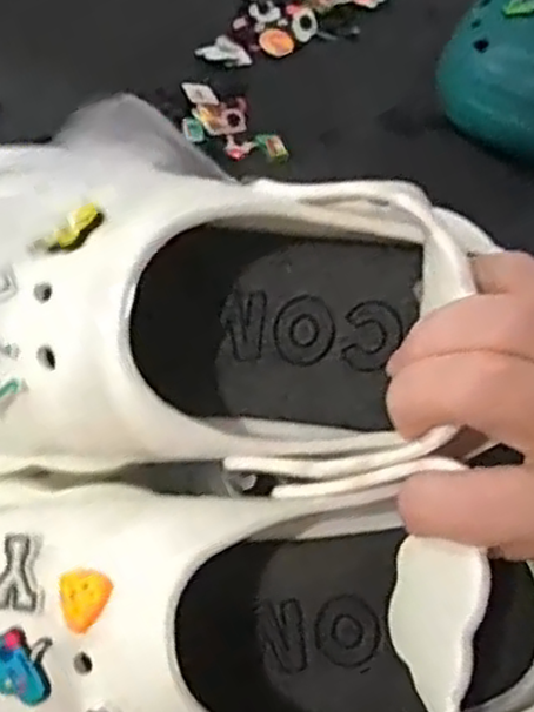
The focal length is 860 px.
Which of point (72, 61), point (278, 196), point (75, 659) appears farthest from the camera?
point (72, 61)

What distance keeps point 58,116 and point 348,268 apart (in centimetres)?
44.1

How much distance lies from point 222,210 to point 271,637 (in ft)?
0.472

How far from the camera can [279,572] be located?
0.293m

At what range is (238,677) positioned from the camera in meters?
0.285

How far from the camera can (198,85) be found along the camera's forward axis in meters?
0.712

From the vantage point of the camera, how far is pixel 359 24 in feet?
2.686

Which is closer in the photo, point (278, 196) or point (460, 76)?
point (278, 196)

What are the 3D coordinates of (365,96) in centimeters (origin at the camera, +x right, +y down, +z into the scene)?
(8.4, -22.0, 77.3)

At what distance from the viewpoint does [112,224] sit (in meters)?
0.281

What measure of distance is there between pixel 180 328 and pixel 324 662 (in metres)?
0.137

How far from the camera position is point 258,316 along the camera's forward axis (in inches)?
12.26

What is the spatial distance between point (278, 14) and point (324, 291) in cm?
57.5

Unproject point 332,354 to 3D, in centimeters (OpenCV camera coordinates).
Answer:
(2.3, 0.0, 30.6)

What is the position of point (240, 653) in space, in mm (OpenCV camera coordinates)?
(-9, 103, 287)

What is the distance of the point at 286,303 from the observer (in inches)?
12.20

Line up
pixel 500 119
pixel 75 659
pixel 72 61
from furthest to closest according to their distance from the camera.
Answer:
pixel 72 61 → pixel 500 119 → pixel 75 659

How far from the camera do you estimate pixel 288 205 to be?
282 mm

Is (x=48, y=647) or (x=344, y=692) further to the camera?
(x=344, y=692)

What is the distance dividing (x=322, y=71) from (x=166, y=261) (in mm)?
494

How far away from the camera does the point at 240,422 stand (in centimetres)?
30.7

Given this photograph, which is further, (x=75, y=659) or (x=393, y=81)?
(x=393, y=81)
